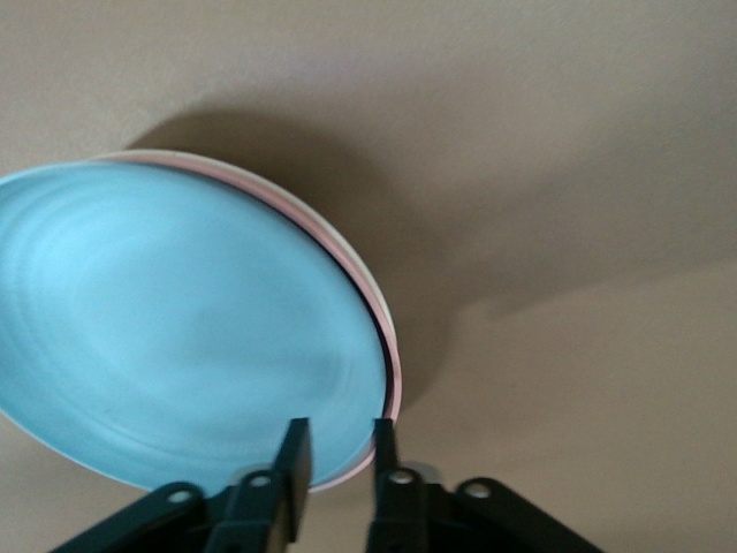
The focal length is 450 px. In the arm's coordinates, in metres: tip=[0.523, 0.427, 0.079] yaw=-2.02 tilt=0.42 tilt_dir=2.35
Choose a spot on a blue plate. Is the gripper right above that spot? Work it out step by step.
Blue plate: at (177, 322)
Where the gripper would land: (361, 360)
Offset right in the picture: about -0.088 m
Offset up in the picture: about 0.012 m
Picture right, in the arm's axes = (cos(yaw), sin(yaw)) = (cos(-2.02), sin(-2.02)) = (-0.434, -0.901)
Picture up, in the arm's axes = (-sin(yaw), cos(yaw)) = (0.901, -0.434)
Move = offset right * picture right + offset up * picture up = -0.088 * (-0.434, -0.901) + 0.012 * (0.901, -0.434) = (0.049, 0.074) m
Target = tip + move = (0.523, 0.427) + (0.049, 0.074) = (0.572, 0.501) m
Distance to move = sqrt(0.049^2 + 0.074^2) = 0.089 m
Lined up (within 0.02 m)? 0.089 >= 0.02, so no
